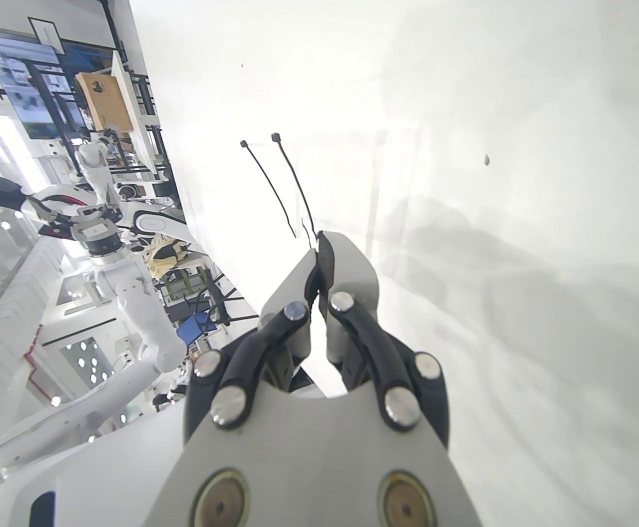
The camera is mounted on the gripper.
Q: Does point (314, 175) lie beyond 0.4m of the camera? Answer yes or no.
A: no
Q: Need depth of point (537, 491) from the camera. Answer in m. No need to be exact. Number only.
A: 0.13
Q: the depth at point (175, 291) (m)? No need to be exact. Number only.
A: 3.94
